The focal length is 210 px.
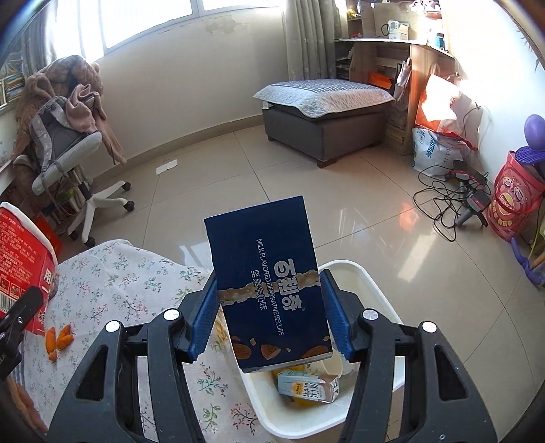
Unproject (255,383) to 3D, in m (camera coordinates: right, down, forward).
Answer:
(-0.023, 0.210, 0.216)

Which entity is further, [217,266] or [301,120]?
[301,120]

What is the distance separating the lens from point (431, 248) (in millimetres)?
577

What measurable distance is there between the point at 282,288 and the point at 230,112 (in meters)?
1.71

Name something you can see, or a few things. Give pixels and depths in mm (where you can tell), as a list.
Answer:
- red printed container [514, 200]
- white bin [368, 282]: 283 mm
- grey ottoman [327, 119]: 845 mm
- small milk carton [309, 390]: 291 mm
- office chair [68, 160]
- floral cloth [128, 279]: 355 mm

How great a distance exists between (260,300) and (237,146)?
1.38 metres

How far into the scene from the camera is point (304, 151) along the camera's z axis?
1.06 m

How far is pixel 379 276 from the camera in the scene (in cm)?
55.4

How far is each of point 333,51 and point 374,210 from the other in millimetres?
1274

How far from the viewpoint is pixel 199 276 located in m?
0.35

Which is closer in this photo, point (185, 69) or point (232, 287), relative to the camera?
point (232, 287)

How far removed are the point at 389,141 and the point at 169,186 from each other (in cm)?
134.8

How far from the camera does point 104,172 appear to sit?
138.1cm

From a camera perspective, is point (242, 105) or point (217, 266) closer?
point (217, 266)

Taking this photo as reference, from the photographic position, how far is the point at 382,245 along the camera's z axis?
0.63 meters

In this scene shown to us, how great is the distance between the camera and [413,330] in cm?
6.7

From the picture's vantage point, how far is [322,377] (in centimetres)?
28.9

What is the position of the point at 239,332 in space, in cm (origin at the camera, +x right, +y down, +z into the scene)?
(-1.7, 5.7, 9.7)
